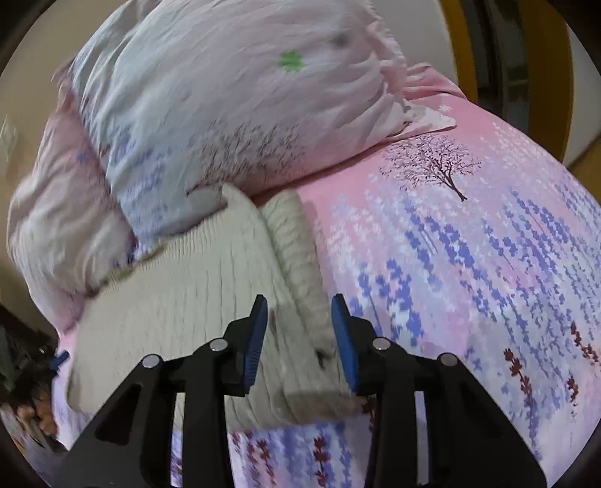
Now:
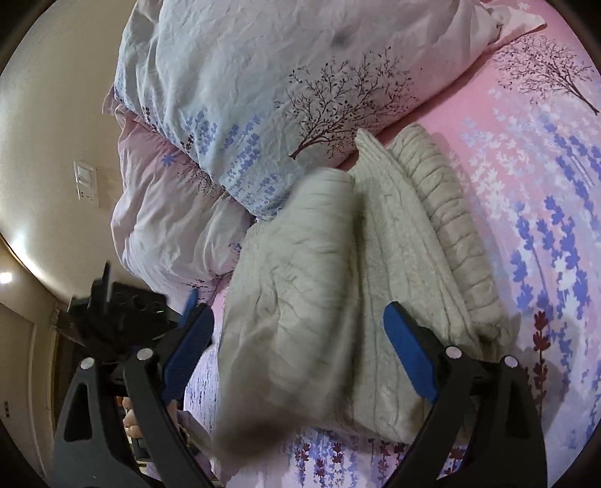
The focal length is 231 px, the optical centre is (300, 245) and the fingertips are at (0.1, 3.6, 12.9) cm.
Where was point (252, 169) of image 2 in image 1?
[150, 194]
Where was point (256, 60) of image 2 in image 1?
[192, 100]
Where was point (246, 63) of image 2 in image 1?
[183, 99]
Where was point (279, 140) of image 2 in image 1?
[180, 176]
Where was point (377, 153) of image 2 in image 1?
[245, 209]
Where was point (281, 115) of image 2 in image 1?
[190, 154]
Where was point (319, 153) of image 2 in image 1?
[209, 197]
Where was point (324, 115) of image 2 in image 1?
[223, 165]
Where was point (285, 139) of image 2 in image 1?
[185, 176]
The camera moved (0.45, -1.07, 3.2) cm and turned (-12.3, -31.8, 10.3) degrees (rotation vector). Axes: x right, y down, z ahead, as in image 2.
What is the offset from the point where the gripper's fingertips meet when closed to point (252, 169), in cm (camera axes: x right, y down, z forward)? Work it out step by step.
Same point in image 1: (150, 194)
Lens distortion: too large to triangulate
Depth by eye ≈ 24.7 cm
Right of the camera ≈ -5.3 cm
Down from the camera ≈ -8.6 cm
From the fingertips = (right, down, depth) - fingertips = (-5.3, -8.6, 24.7) - (0.1, 3.6, 12.9) = (-5.4, -12.2, 11.8) cm
Between the fingers? no
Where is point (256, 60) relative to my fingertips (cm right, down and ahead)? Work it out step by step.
Same point in image 1: (192, 100)
Lens distortion: too large to triangulate
Depth by eye ≈ 14.3 cm
Right of the camera ≈ -3.6 cm
Down from the camera ≈ -15.3 cm
From the fingertips = (right, down, depth) - fingertips = (-3.6, -15.3, 14.3) - (0.1, 3.6, 12.9) = (-3.7, -18.9, 1.4) cm
Between the fingers? no
